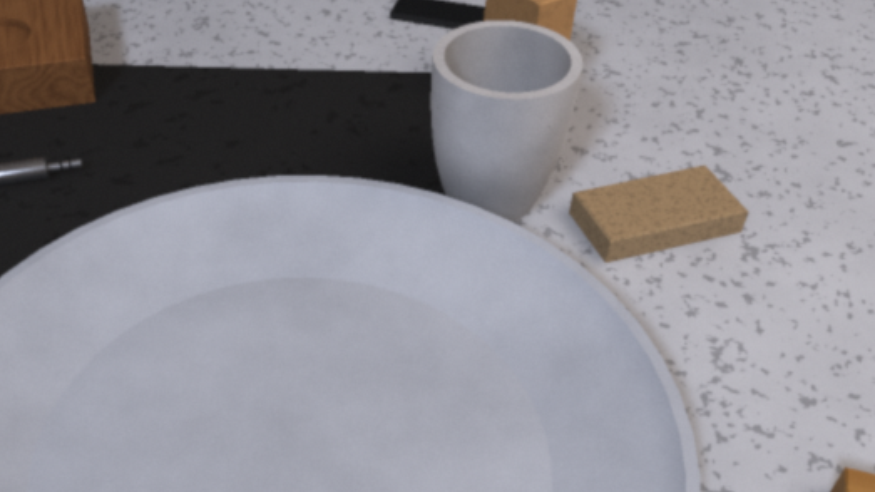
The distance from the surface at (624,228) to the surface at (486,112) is 7.2 cm.
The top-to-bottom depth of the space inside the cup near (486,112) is 5.3 cm.
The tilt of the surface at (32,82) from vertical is 0°.
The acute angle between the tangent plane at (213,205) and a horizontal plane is 33°.
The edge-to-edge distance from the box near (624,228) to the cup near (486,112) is 1.1 cm.
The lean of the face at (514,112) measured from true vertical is 0°.
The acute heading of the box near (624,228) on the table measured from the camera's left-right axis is 21°.
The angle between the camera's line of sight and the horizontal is 41°.
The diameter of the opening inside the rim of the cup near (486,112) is 4.5 cm.
